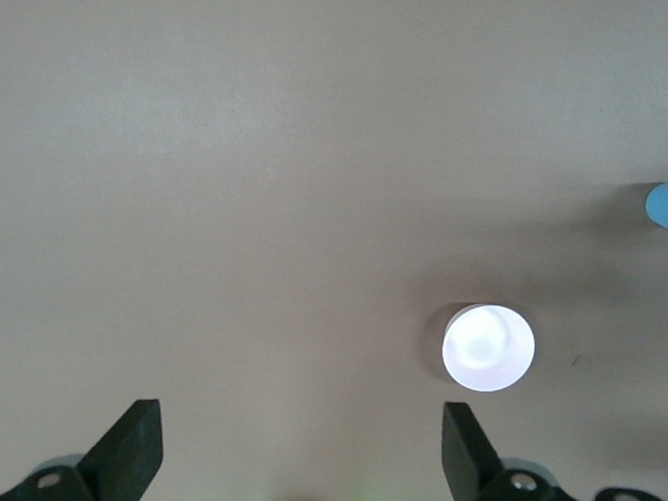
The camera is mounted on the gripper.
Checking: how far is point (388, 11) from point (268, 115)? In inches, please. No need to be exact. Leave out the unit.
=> 8
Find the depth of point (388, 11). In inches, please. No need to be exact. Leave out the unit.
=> 23
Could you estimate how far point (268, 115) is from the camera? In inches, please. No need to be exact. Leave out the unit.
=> 24
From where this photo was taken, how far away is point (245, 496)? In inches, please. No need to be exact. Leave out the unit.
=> 28
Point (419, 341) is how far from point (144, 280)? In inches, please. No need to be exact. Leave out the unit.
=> 15
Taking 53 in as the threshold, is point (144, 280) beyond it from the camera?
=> No
